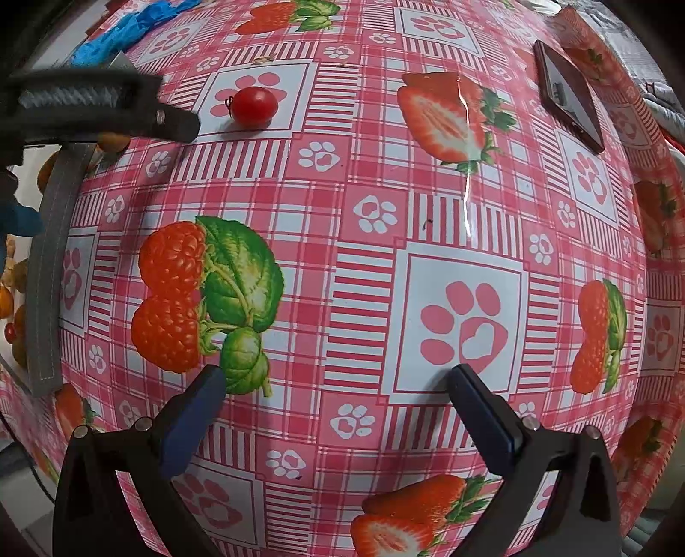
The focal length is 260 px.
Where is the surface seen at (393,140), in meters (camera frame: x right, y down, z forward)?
(0.029, -0.078, 0.117)

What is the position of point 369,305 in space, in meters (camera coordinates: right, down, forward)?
(0.014, 0.005, 0.113)

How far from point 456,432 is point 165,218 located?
18.7 centimetres

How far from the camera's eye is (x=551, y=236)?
0.11m

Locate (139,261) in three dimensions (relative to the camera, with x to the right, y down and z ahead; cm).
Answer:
(-10.8, -1.8, 11.5)

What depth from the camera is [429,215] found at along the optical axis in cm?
11.4

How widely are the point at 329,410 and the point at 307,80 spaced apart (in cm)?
18.1

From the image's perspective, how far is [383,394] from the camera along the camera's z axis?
11.1 cm

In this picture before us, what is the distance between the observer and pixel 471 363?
11.0 cm

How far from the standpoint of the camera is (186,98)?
121mm

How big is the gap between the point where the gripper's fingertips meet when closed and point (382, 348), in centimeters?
2.8

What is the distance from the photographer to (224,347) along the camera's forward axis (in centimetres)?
11.2

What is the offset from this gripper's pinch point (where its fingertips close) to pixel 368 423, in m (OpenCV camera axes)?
(0.014, 0.023, -0.019)

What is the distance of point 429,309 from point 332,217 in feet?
0.20

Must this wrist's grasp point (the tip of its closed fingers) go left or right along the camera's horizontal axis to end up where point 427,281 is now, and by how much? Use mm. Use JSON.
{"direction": "right", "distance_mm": 39}

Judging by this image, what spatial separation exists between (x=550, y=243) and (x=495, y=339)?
2.74 inches

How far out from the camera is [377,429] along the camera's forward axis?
0.11m

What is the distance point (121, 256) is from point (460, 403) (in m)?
0.19

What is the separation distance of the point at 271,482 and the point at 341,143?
0.582 ft

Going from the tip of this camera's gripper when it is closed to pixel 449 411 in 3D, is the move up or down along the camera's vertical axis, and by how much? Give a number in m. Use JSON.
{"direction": "down", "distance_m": 0.020}

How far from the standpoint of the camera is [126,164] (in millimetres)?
119

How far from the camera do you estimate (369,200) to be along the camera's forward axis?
116 mm
